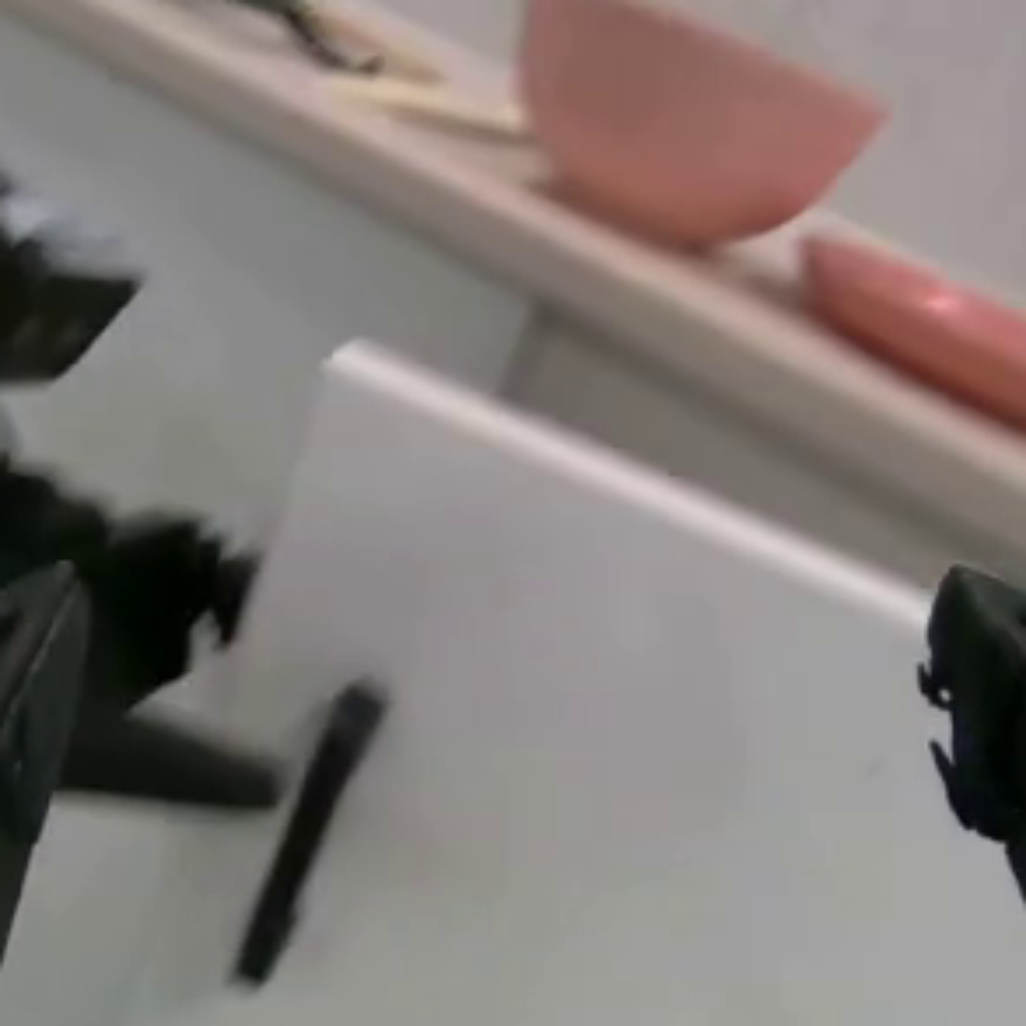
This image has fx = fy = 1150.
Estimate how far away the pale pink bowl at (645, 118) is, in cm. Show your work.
Real span ≈ 12.0 cm
Edges: (520, 66), (820, 191)
Span in the image = √((820 − 520)² + (191 − 66)²) = 325 px
Distance from the camera = focal length × real span / span in the image = 1150 × 12.0 / 325 = 42.5 cm
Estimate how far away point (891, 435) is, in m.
0.32
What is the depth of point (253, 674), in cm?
29.6
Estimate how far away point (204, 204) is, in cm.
47.4
